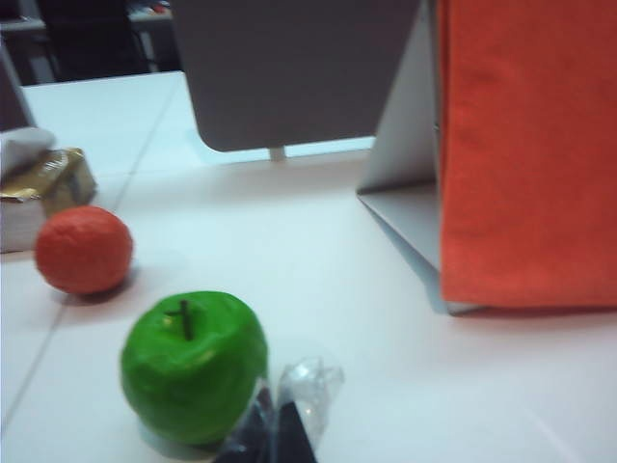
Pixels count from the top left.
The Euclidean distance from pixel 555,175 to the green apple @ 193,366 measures 10.4 in.
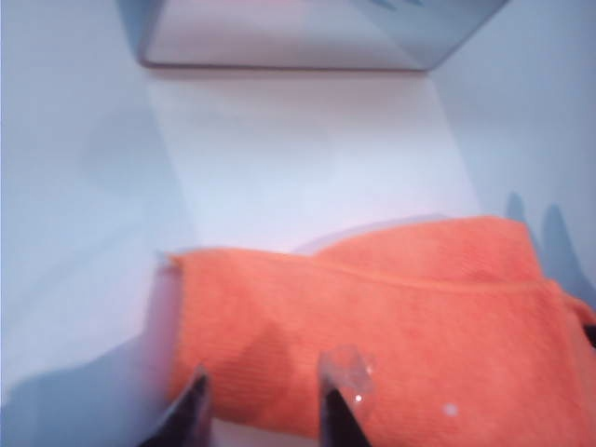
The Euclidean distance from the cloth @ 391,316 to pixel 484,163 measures 7.6 in.
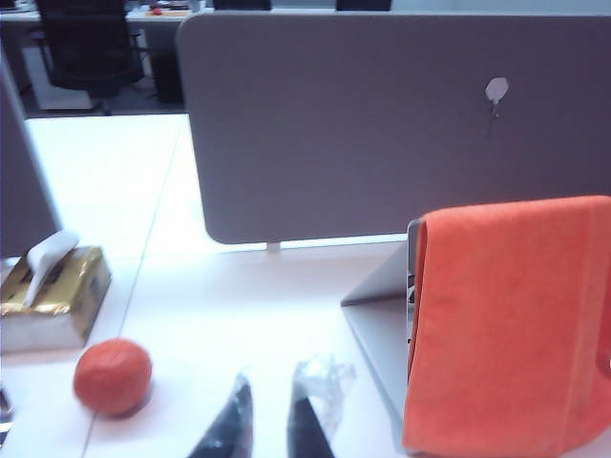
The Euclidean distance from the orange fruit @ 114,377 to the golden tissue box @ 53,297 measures 6.2 in.
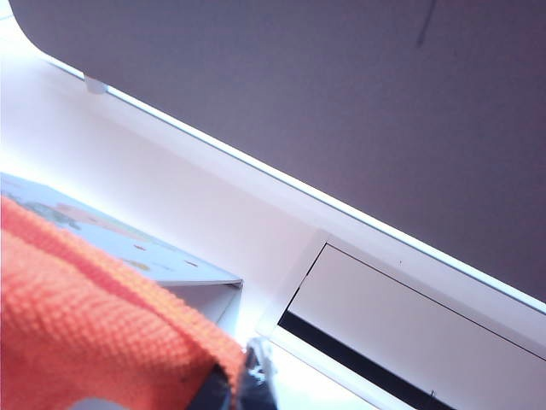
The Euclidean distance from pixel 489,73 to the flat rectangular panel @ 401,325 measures 7.7 in.
